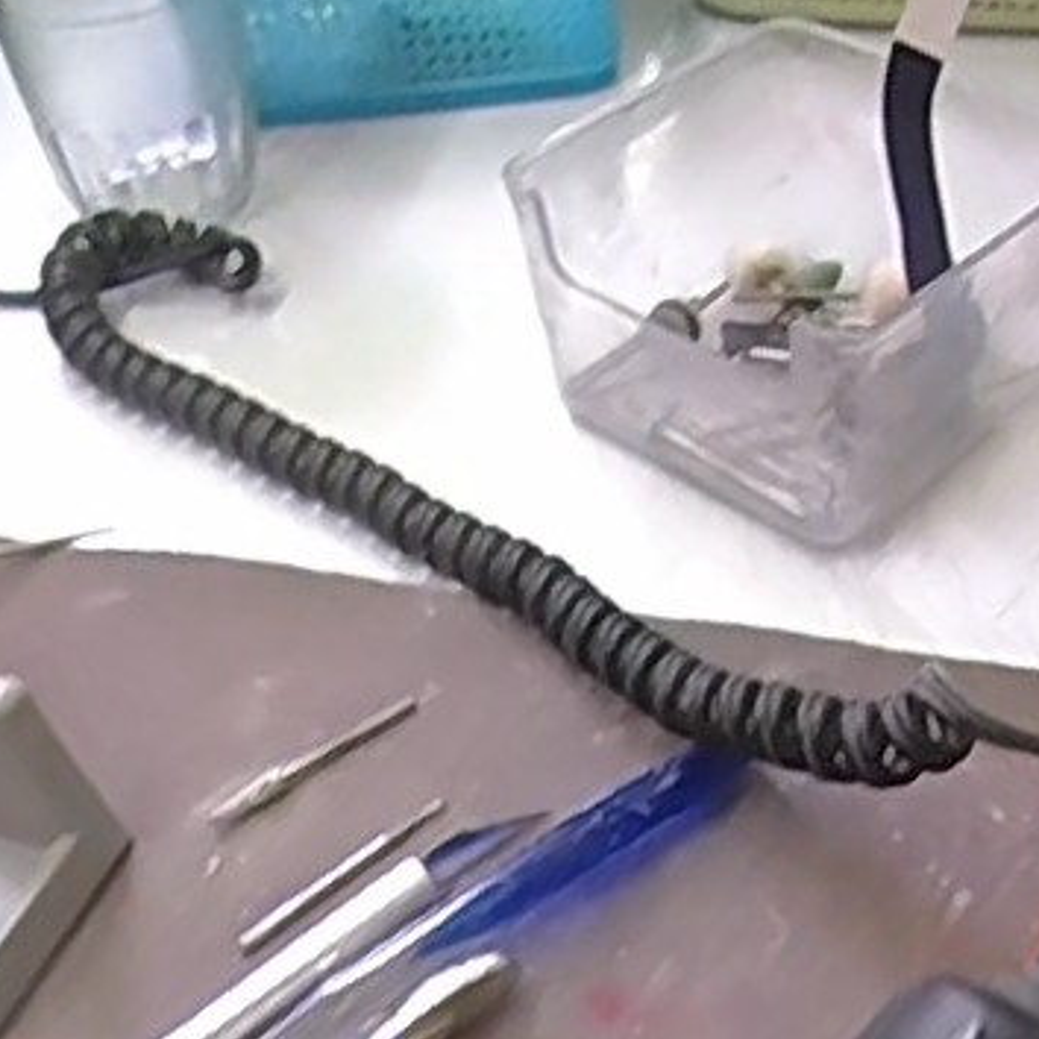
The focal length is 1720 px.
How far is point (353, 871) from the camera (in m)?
0.29
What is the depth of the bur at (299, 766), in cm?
31.3
